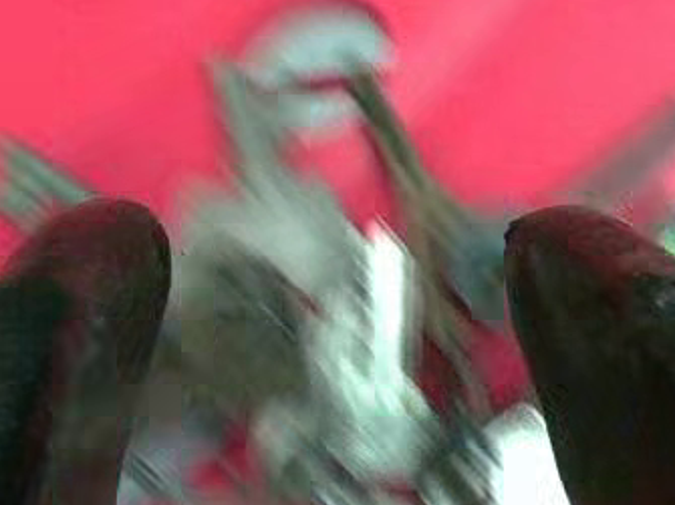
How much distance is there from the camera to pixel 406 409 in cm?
11.3

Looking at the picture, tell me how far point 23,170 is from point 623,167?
0.10 metres

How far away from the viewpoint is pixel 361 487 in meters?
0.11

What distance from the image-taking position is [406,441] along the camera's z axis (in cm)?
11.1

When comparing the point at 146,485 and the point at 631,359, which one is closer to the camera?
the point at 631,359

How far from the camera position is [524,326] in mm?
95

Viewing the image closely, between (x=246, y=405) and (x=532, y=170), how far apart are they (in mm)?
59

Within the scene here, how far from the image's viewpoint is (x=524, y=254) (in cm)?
9.3

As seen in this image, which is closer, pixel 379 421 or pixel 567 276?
pixel 567 276

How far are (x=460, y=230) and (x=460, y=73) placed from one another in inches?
1.17

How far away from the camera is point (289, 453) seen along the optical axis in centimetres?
11.3

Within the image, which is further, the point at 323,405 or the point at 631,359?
the point at 323,405

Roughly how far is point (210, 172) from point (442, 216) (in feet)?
0.13

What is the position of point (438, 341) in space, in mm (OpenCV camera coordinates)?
(14, 13, 117)

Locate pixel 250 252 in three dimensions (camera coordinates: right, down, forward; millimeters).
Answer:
(-14, 0, 127)

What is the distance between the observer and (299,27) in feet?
0.48

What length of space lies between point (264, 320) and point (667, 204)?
65 millimetres

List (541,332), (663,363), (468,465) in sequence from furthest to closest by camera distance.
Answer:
(468,465), (541,332), (663,363)

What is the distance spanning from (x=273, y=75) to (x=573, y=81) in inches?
2.04

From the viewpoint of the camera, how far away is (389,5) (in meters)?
0.14

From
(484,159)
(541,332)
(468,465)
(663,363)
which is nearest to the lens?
(663,363)

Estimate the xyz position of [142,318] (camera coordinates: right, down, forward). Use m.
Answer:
(-0.021, 0.007, 0.087)

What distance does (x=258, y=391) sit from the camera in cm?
11.6
